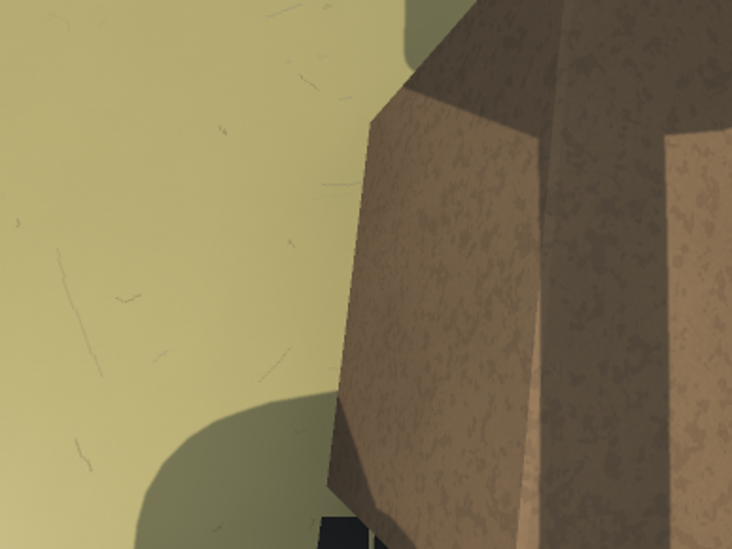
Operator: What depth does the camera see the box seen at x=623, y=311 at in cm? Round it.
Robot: 7 centimeters.
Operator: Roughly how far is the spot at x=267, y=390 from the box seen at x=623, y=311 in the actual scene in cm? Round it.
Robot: 9 centimeters.
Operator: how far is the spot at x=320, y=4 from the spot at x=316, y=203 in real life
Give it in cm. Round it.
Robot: 5 centimeters.
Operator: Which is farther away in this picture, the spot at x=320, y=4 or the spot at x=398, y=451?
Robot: The spot at x=320, y=4.
